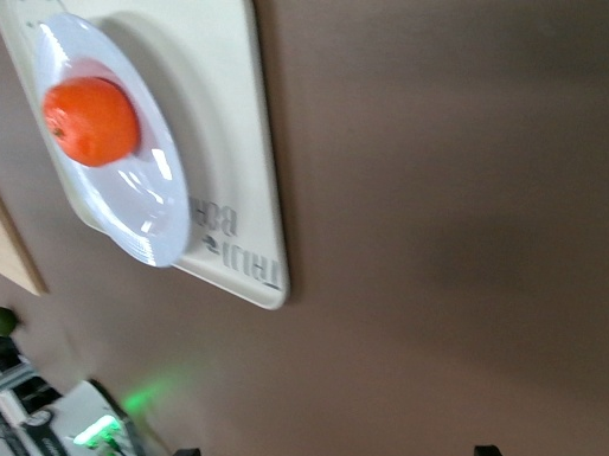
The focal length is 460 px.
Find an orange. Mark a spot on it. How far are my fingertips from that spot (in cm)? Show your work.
Where the fingertips would meet: pixel (340, 453), depth ≈ 16.4 cm
Orange: pixel (91, 121), depth ≈ 38.1 cm
Forward = object depth − fingertip depth = 38.1 − 16.4 = 21.7 cm
Right of the fingertips ≈ -22.3 cm
Down from the fingertips ≈ -19.8 cm
Straight-line distance = √(forward² + right² + down²) = √(21.7² + (-22.3)² + (-19.8)²) = 36.9 cm
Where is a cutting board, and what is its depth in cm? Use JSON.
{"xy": [10, 259], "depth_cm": 90.0}
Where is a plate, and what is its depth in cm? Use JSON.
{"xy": [136, 194], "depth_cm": 47.8}
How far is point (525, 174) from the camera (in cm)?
23.2
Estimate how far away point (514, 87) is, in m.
0.216
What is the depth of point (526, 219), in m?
0.243
